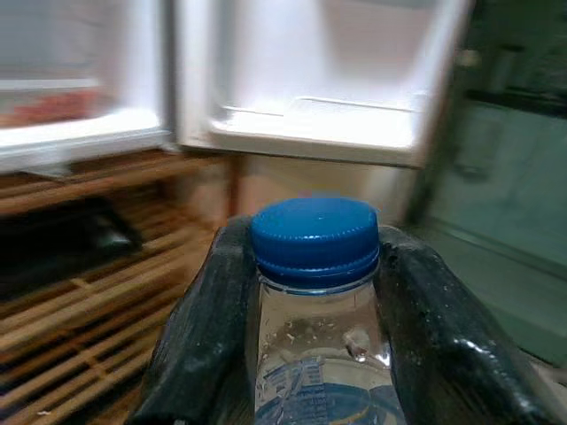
The spot at (196, 197) from the spot at (6, 195), distance?
A. 27.6 inches
B. 14.1 inches
Answer:
B.
In terms of depth, which comes first from the camera: the spot at (131, 115) or the spot at (316, 14)?
A. the spot at (316, 14)
B. the spot at (131, 115)
Answer:
A.
Give me the range from the camera to the spot at (196, 197).
A. 28.7 inches
B. 17.6 inches
Answer:
A.
Between the spot at (278, 97) and the spot at (6, 195), which is nearer the lens?
A. the spot at (278, 97)
B. the spot at (6, 195)
Answer:
B.
What's the camera's distance to the spot at (66, 374)?
A. 38.1 inches
B. 20.8 inches
Answer:
B.
